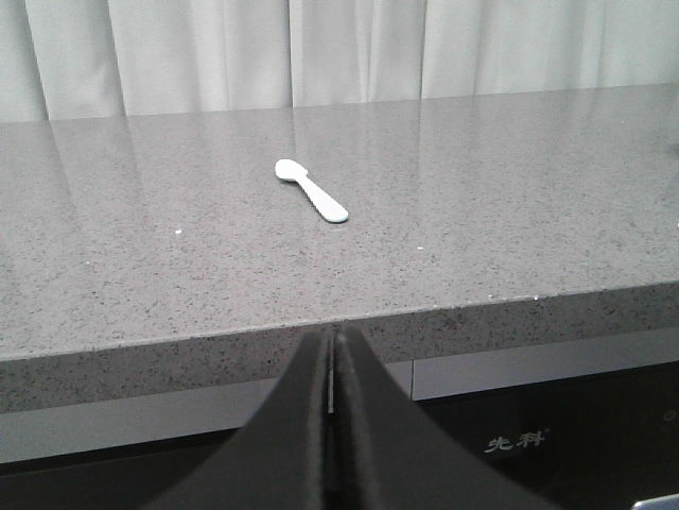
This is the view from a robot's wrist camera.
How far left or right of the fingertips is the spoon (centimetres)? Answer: Left: 3.3cm.
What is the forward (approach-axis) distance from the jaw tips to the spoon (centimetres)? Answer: Roughly 43.9cm.
